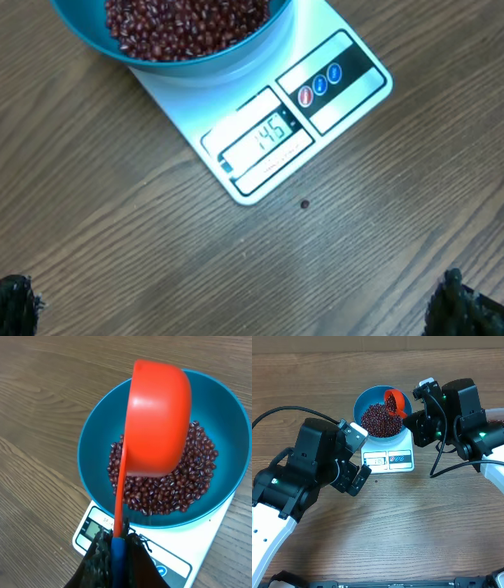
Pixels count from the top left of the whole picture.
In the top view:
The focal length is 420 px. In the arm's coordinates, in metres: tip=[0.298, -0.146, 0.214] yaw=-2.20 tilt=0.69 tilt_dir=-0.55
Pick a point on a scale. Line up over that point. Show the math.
Scale: at (340, 77)
Going straight down, the gripper lands at: (254, 265)
Error right in the image ≈ 0.064 m
Error up in the image ≈ 0.139 m
Image right, in the arm's axes = (cos(yaw), sin(yaw)) = (cos(-2.20), sin(-2.20)) = (-0.589, -0.808)
Image up, in the arm's axes = (-sin(yaw), cos(yaw)) = (0.808, -0.589)
Move = error right × image right + error up × image up = 0.064 × (-0.589, -0.808) + 0.139 × (0.808, -0.589) = (0.075, -0.134) m
New position = tip + move = (0.298, -0.146) + (0.075, -0.134) = (0.373, -0.280) m
Length of the move = √(0.075² + (-0.134)²) = 0.154 m
Already lined up (within 0.02 m)? 0.154 ≥ 0.02, so no
